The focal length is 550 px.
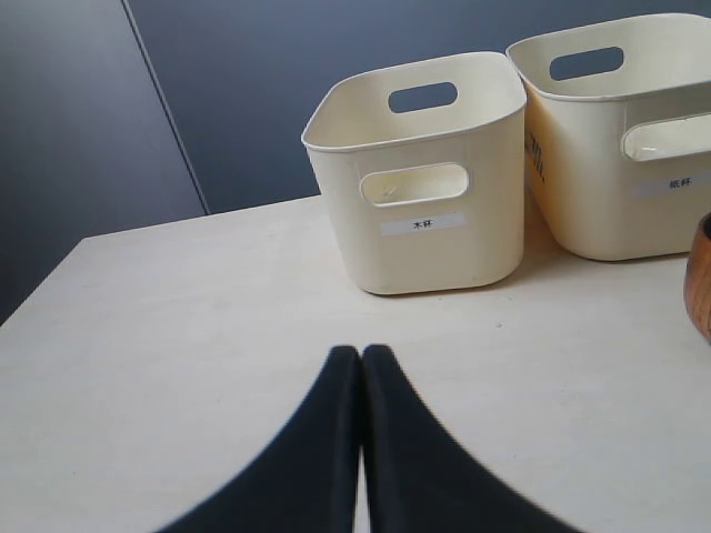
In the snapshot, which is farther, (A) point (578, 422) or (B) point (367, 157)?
(B) point (367, 157)

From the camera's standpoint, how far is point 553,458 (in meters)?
0.323

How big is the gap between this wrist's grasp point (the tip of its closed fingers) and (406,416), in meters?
0.035

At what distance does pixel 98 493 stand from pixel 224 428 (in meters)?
0.089

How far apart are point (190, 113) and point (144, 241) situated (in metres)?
0.391

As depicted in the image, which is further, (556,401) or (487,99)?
(487,99)

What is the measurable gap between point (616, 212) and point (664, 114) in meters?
0.084

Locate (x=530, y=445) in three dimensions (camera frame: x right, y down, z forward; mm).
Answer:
(107, 123, 333)

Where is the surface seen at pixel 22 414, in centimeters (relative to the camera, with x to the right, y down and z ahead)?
(-27.3, 14.3, 45.7)

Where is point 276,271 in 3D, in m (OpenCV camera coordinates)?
(-0.083, 0.032, 0.583)

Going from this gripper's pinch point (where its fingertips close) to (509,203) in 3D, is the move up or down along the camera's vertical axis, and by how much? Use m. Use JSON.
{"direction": "up", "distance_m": 0.063}

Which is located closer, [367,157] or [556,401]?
[556,401]

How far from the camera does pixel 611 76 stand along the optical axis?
2.012 feet

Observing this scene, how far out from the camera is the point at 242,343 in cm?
48.2

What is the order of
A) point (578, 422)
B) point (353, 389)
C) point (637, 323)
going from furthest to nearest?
point (637, 323)
point (578, 422)
point (353, 389)

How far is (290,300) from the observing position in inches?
20.79

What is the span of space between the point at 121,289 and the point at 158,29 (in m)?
0.552

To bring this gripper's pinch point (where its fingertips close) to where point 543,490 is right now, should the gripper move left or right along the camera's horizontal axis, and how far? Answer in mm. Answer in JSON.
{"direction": "right", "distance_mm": 104}

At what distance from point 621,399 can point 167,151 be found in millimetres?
928

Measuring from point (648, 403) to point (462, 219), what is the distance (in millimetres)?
182

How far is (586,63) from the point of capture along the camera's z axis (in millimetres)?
710

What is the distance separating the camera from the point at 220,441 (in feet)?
1.269

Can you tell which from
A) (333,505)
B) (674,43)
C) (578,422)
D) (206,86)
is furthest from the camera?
(206,86)

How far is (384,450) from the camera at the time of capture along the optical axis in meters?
0.077

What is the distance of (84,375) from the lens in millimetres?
486

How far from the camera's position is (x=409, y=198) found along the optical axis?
63.5 cm

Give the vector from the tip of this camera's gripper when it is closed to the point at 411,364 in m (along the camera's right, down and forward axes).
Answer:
(0.043, 0.062, 0.297)
